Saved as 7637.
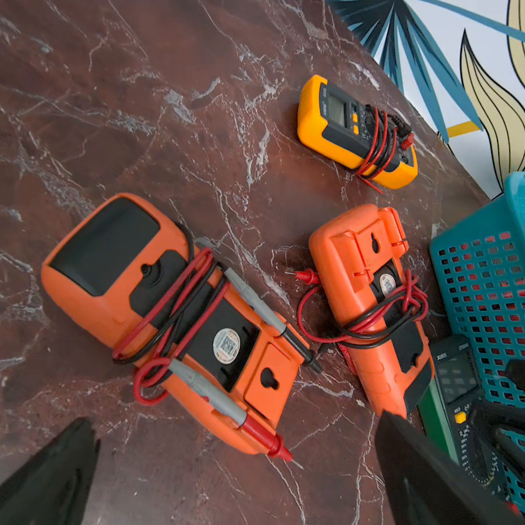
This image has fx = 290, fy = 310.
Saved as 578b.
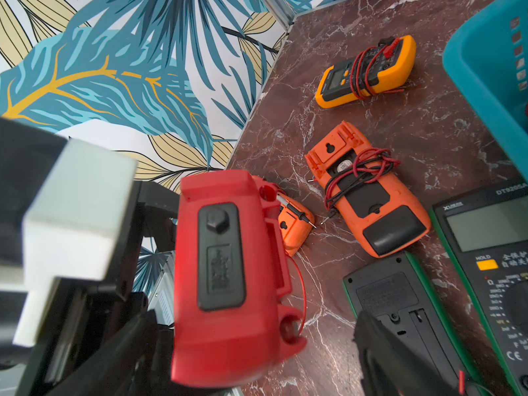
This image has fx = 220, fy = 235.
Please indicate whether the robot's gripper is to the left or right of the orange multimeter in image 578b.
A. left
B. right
A. left

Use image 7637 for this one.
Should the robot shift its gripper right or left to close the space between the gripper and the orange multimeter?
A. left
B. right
B. right

